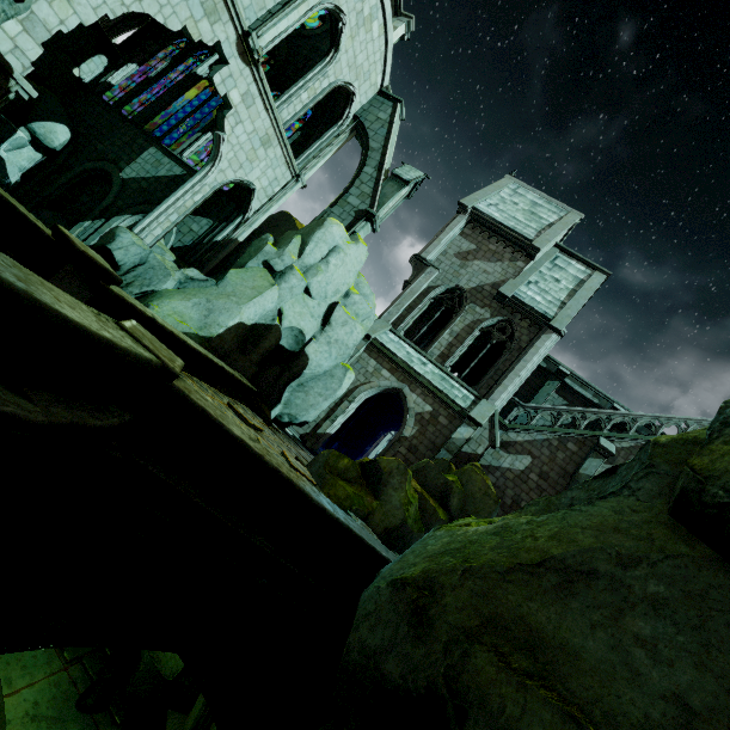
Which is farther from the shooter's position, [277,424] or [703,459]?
[277,424]

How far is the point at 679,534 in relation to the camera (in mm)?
3551

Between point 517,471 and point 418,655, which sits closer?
point 418,655

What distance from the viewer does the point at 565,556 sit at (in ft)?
12.6

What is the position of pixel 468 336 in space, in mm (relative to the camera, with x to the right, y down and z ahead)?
(5409, -1505, 19997)

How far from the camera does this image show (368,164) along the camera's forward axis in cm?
1776

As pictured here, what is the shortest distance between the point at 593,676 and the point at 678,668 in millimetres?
575

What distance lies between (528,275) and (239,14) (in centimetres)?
1717

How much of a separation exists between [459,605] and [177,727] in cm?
899

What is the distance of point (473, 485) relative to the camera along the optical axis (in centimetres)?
1467

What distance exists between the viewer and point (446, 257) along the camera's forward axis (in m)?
21.9

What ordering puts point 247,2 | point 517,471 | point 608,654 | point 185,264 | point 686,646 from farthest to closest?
point 517,471
point 185,264
point 247,2
point 608,654
point 686,646

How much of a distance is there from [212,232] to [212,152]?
3841mm

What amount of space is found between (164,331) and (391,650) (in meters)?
7.88

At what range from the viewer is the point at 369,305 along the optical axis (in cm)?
1820

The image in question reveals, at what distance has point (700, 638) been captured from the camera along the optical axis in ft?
9.35

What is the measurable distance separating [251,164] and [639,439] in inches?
840

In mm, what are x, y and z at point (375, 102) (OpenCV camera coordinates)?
(522, -13113, 19042)

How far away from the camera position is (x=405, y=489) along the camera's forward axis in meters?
12.1

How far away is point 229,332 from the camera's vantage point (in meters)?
13.0

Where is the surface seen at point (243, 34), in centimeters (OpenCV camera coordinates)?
(-405, -1098, 1262)

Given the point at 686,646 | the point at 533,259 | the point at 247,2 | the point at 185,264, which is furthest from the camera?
the point at 533,259

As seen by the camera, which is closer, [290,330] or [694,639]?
[694,639]
